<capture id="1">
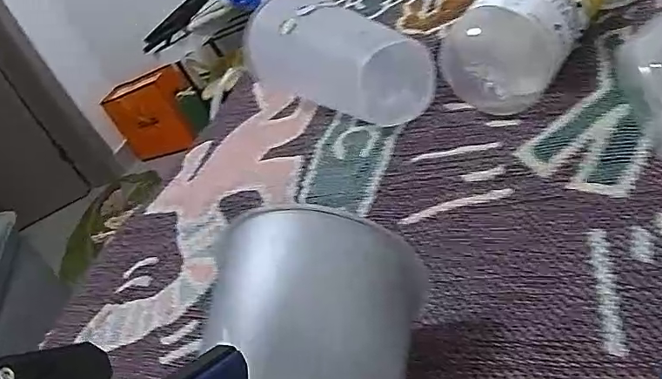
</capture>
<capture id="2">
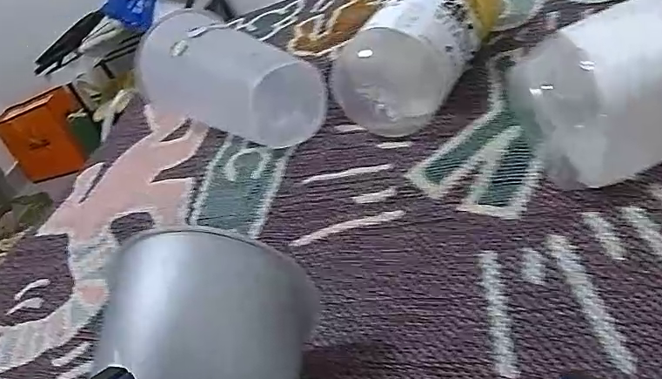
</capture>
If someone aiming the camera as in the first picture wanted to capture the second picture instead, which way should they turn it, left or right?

right

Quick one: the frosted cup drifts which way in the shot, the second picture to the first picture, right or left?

right

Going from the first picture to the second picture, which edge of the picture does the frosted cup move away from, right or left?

right

